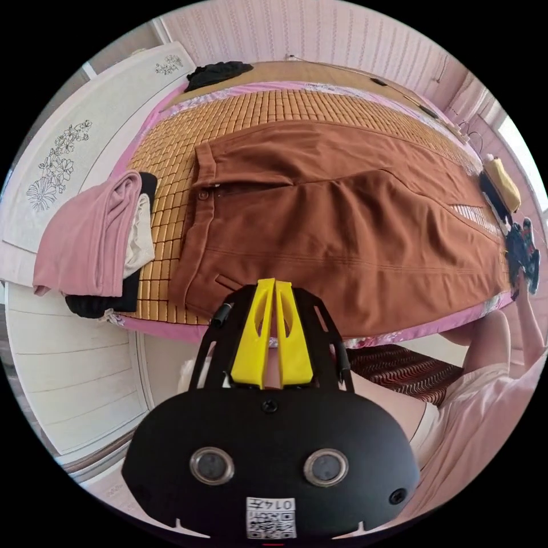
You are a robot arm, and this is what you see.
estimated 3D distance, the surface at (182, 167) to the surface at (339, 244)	394 mm
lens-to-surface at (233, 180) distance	236 mm
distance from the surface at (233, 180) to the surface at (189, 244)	131 mm
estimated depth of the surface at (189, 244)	231 mm
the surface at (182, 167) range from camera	290 mm
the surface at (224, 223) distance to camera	236 mm
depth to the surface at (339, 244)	216 mm
